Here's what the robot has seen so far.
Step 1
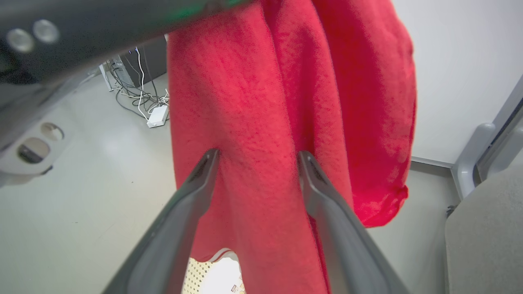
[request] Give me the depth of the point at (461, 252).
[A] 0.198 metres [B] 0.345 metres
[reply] B
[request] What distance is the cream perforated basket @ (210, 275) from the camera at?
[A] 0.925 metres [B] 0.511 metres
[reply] B
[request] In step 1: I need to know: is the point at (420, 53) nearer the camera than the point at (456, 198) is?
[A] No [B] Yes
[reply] B
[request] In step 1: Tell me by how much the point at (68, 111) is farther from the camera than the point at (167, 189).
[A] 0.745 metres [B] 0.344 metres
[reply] A
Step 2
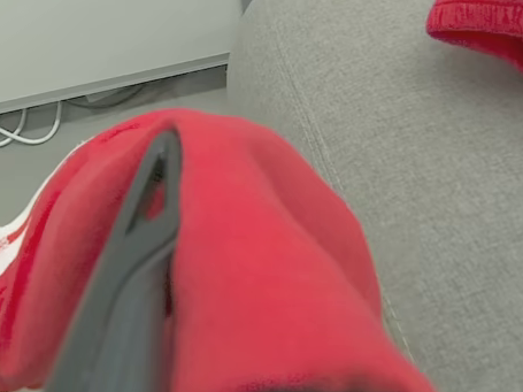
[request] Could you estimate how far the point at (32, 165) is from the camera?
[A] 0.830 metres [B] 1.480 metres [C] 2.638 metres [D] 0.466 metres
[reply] A
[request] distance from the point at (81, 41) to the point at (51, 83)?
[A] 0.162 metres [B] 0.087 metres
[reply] B
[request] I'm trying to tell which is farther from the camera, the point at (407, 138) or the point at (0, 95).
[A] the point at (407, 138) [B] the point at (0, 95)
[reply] B
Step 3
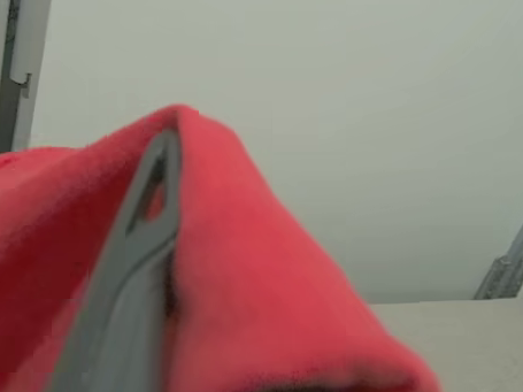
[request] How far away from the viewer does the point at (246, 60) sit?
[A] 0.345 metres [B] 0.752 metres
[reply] B
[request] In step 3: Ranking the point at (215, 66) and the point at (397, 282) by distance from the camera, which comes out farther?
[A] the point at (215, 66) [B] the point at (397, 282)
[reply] B
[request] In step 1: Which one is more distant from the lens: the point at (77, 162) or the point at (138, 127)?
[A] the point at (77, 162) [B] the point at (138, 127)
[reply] B
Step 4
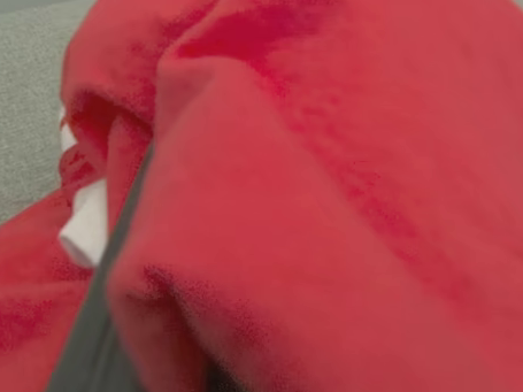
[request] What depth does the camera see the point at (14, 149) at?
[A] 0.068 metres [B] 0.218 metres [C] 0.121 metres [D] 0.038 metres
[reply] B
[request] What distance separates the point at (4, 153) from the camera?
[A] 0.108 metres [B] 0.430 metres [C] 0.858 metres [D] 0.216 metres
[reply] D
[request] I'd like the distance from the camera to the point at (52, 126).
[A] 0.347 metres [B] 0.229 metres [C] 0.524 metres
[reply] B
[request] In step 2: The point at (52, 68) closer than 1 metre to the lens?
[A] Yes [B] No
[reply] A
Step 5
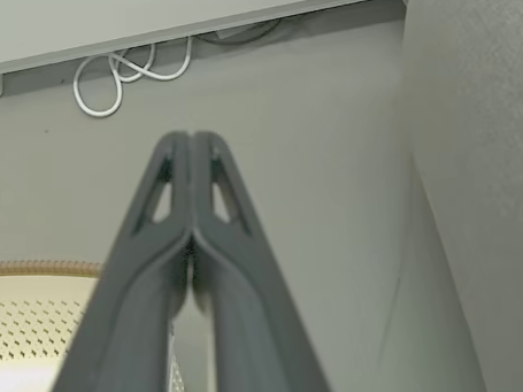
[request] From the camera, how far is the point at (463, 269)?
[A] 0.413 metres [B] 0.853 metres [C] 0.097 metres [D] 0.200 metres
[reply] A
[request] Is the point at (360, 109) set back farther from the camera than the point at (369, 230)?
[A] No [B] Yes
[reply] B
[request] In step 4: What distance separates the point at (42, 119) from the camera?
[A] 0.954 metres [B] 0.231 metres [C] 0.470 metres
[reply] B
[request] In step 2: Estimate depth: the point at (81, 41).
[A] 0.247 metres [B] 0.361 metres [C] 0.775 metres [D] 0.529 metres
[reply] C
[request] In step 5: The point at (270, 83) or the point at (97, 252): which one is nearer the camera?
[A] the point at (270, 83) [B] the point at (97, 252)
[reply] B
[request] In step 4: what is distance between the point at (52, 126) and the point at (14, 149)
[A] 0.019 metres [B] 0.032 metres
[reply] A
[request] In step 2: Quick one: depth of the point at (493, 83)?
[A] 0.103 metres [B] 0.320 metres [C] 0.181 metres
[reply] B
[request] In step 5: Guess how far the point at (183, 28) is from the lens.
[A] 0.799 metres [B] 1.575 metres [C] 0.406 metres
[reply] A
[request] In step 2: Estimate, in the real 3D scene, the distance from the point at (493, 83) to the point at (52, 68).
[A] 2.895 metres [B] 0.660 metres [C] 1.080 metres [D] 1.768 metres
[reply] B
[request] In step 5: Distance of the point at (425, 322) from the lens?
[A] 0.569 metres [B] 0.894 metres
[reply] A
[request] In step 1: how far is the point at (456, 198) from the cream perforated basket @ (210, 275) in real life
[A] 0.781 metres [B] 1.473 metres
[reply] A
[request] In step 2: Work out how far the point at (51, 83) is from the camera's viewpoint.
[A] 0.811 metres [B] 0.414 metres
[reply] A
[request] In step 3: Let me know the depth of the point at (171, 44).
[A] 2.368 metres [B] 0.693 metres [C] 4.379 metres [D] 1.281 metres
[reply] B
